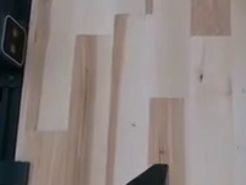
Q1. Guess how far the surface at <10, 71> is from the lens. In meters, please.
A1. About 0.465 meters.

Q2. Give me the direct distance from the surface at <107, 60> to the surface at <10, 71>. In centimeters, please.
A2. 10.5 centimeters

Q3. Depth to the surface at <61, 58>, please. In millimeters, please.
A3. Around 469 millimeters.

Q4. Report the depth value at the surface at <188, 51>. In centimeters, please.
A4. Close to 44.6 centimeters.

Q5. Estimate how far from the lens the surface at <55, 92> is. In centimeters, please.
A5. Depth: 45.8 centimeters.

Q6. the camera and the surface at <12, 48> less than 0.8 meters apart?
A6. Yes

